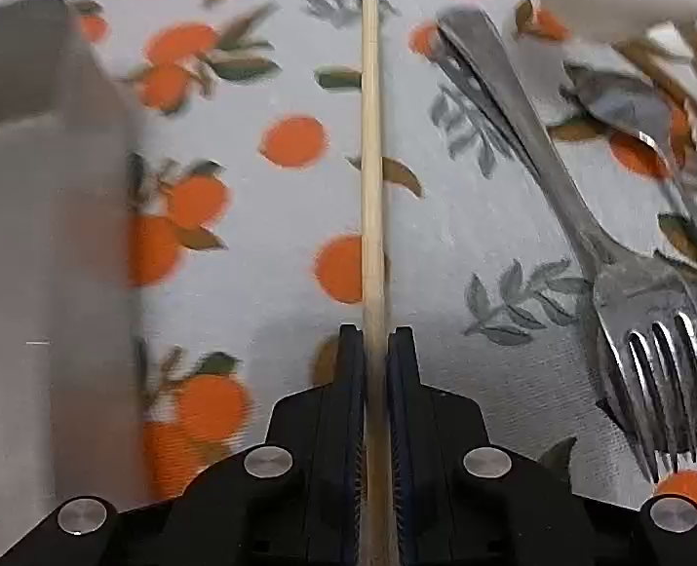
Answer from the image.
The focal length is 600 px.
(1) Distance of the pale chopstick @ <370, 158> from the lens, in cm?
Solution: 17.5 cm
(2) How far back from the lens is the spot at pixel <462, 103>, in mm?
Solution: 189 mm
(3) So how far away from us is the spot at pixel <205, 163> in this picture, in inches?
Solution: 7.4 in
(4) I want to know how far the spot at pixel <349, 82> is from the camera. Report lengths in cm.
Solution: 19.7 cm
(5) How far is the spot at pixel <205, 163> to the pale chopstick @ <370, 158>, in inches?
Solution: 2.2 in
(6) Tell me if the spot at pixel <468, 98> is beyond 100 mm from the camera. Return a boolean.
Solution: true
